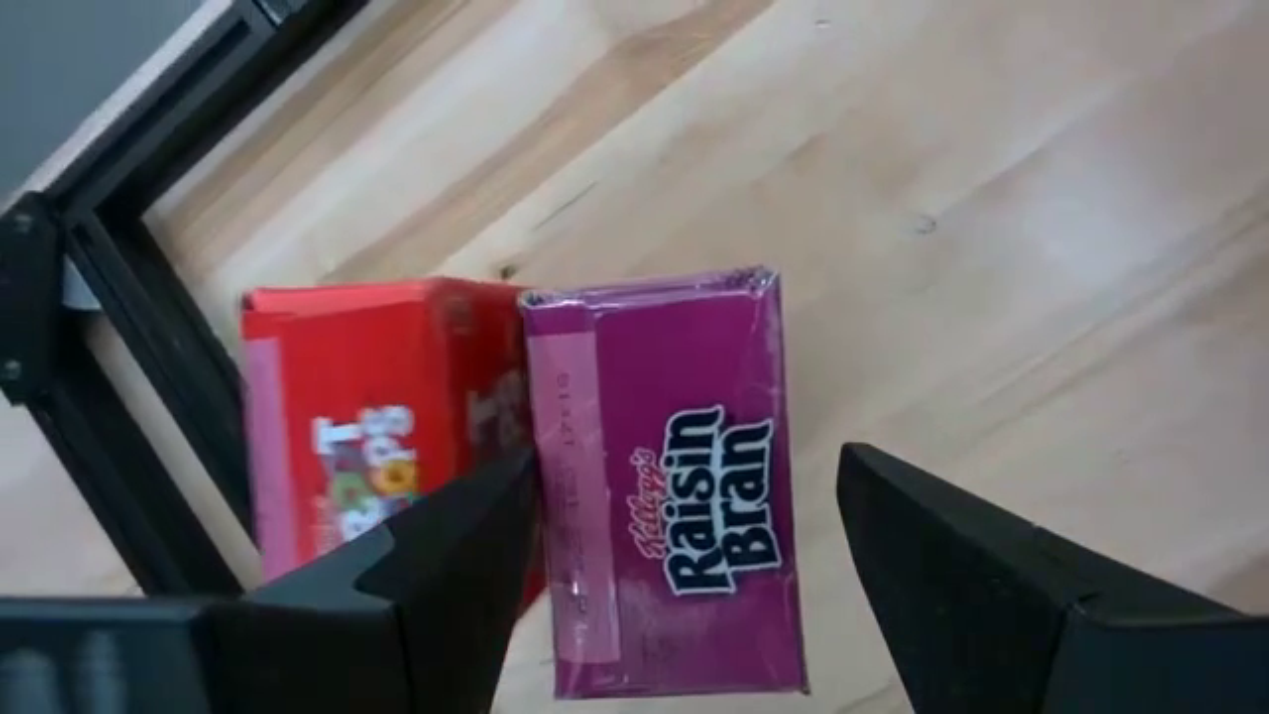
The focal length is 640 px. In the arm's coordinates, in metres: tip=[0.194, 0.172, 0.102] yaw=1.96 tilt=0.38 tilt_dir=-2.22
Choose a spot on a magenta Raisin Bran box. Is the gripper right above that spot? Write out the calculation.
Magenta Raisin Bran box: at (675, 486)
Spot straight below the gripper: (698, 473)
Error right in the image ≈ -0.003 m
Error up in the image ≈ -0.001 m
Image right, in the arm's axes = (cos(yaw), sin(yaw)) = (cos(1.96), sin(1.96)) = (-0.379, 0.925)
Image up, in the arm's axes = (-sin(yaw), cos(yaw)) = (-0.925, -0.379)
Move = error right * image right + error up * image up = -0.003 * (-0.379, 0.925) + (-0.001) * (-0.925, -0.379) = (0.002, -0.002) m
New position = tip + move = (0.194, 0.172) + (0.002, -0.002) = (0.196, 0.170) m
Length of the move = sqrt(0.002^2 + (-0.002)^2) = 0.003 m
Lined up (within 0.02 m)? 0.003 < 0.02, so yes
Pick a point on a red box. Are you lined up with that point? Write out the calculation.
Red box: at (367, 447)
Spot straight below the gripper: (698, 473)
Error right in the image ≈ -0.057 m
Error up in the image ≈ 0.004 m
Image right, in the arm's axes = (cos(yaw), sin(yaw)) = (cos(1.96), sin(1.96)) = (-0.379, 0.925)
Image up, in the arm's axes = (-sin(yaw), cos(yaw)) = (-0.925, -0.379)
Move = error right * image right + error up * image up = -0.057 * (-0.379, 0.925) + 0.004 * (-0.925, -0.379) = (0.018, -0.054) m
New position = tip + move = (0.194, 0.172) + (0.018, -0.054) = (0.212, 0.118) m
Length of the move = sqrt(0.018^2 + (-0.054)^2) = 0.057 m
Lined up (within 0.02 m)? 0.057 >= 0.02, so no
